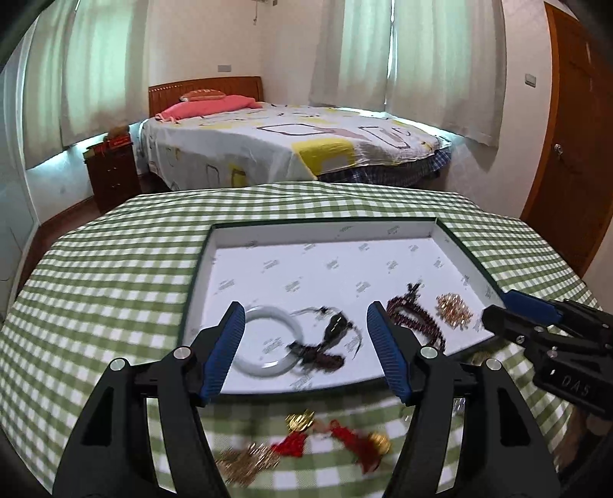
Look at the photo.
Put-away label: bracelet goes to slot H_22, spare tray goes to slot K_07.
Input: How much further from the lens than the surface at <240, 300> is the shallow white tray near <326, 238>, in inches? Round it.
Output: ~3 inches
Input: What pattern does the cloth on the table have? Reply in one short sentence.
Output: It has a green and white checked pattern.
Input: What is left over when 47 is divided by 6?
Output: 5
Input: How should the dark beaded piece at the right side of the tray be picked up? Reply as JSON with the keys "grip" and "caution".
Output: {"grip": "pinch it gently near the middle and lift slowly", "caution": "avoid pulling on the strands or snagging the beads"}
Input: Depth estimate for the green-checked tablecloth near <115, 268>, please. Use inches. Round it.
Output: ~10 inches
Input: What depth does the camera see the spot near <335, 326> at, in inches? Round it.
Output: ~8 inches
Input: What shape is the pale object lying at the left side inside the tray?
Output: A round ring
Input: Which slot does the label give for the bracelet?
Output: Slot H_22
